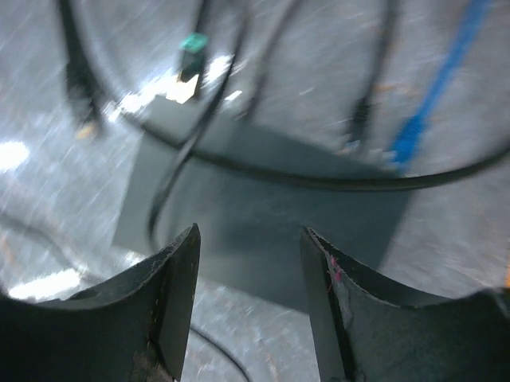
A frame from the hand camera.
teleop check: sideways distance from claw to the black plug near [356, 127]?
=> Right by 0.067m
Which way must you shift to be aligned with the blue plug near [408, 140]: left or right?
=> Right
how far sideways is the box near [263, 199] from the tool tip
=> Right by 0.009m
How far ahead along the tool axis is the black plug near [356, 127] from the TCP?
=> 0.074m
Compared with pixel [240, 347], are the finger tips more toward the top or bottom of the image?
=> Top
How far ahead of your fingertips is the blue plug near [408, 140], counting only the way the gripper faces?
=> 0.067m
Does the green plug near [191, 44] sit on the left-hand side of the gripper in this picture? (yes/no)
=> Yes
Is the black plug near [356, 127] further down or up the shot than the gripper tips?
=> Up
